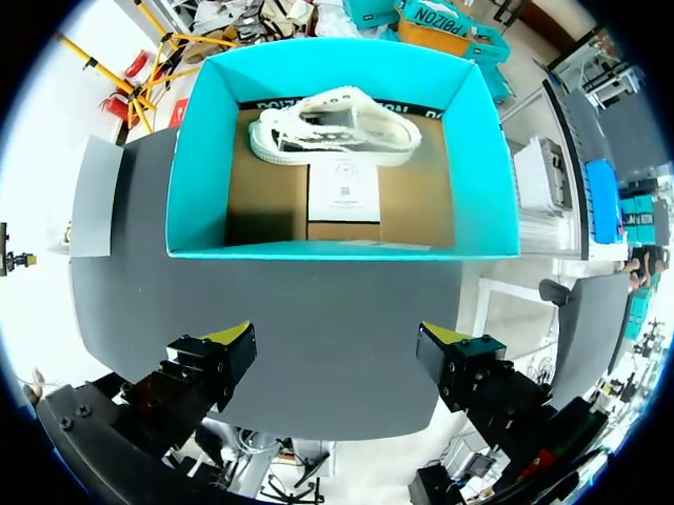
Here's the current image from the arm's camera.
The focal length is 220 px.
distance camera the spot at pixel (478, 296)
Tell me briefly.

From where the picture was taken, the spot at pixel (478, 296) is about 116.6 cm away.

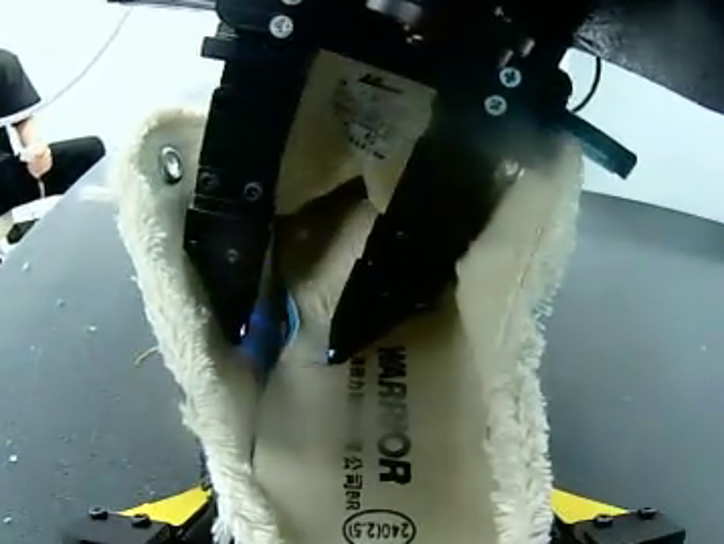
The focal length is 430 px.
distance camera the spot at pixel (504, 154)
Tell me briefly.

From where the picture was taken, the spot at pixel (504, 154) is about 9.5 cm away.

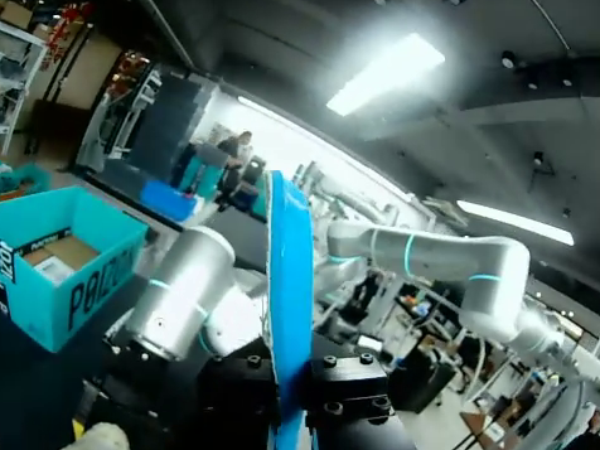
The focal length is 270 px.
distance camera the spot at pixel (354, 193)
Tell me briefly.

From where the picture was taken, the spot at pixel (354, 193) is about 147.0 cm away.

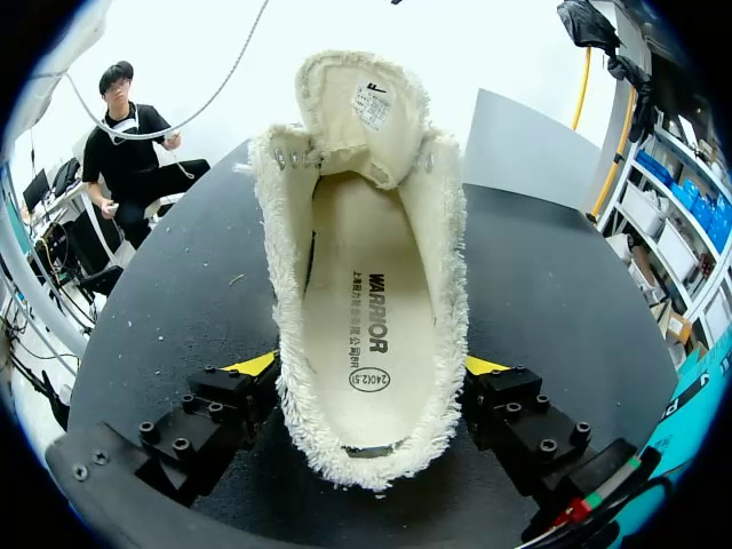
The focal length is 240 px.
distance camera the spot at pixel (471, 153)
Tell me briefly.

From where the picture was taken, the spot at pixel (471, 153) is about 27.6 cm away.

